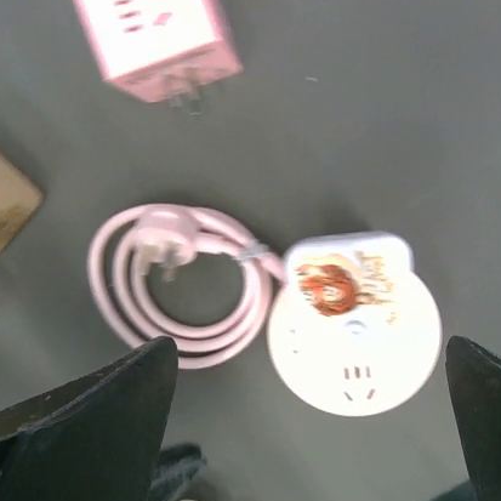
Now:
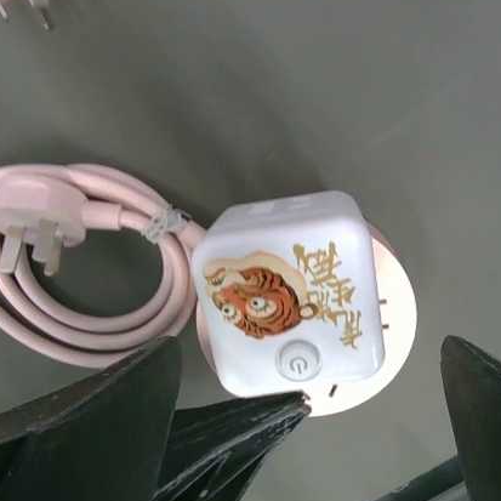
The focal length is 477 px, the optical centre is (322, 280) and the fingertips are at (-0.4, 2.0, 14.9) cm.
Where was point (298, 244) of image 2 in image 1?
[359, 250]
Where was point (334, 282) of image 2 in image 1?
[382, 277]
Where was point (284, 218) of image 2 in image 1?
[350, 237]
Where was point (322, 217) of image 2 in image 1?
[376, 235]
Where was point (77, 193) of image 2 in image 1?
[194, 225]
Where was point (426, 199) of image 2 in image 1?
[448, 247]
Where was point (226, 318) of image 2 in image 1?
[306, 300]
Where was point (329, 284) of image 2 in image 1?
[379, 279]
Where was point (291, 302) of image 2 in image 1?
[352, 291]
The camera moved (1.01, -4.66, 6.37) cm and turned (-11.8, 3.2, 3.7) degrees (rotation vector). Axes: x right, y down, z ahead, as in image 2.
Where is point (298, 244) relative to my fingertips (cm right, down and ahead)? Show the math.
Match in image 1: (359, 250)
Lens distortion: small
With the camera's turn undone = (359, 250) rotated by (11.8, -3.2, -3.7) degrees = (328, 147)
Disparity in y = 147 − 244 = -97 px
Pixels from centre = 147 − 280 = -133 px
Depth = (focal length × move down − pixels from centre × move ahead) / disparity = (477 × (-4.66) − (-133) × 6.37) / (-97) = (-2222.82 − (-847.21)) / (-97) = -1375.61 / (-97) = 14.2 cm
Right of the camera = (x − centre x) × depth / focal length = (298 − 322) × 14.2 / 477 = -0.7 cm
Down from the camera = (y − centre y) × depth / focal length = (244 − 280) × 14.2 / 477 = -1.1 cm
Offset = (right, down, depth) − fingertips = (-0.7, -1.1, 14.2) − (-0.4, 2.0, 14.9) = (-0.3, -3.1, -0.7) cm
Between the fingers? no
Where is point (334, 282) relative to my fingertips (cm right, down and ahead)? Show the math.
Match in image 1: (382, 277)
Lens distortion: small
With the camera's turn undone = (382, 277) rotated by (11.8, -3.2, -3.7) degrees = (353, 174)
Disparity in y = 174 − 282 = -108 px
Pixels from centre = 174 − 280 = -106 px
Depth = (focal length × move down − pixels from centre × move ahead) / disparity = (477 × (-4.66) − (-106) × 6.37) / (-108) = (-2222.82 − (-675.22)) / (-108) = -1547.6 / (-108) = 14.3 cm
Right of the camera = (x − centre x) × depth / focal length = (334 − 322) × 14.3 / 477 = 0.4 cm
Down from the camera = (y − centre y) × depth / focal length = (282 − 280) × 14.3 / 477 = 0.1 cm
Offset = (right, down, depth) − fingertips = (0.4, 0.1, 14.3) − (-0.4, 2.0, 14.9) = (0.8, -1.9, -0.6) cm
Between the fingers? maybe
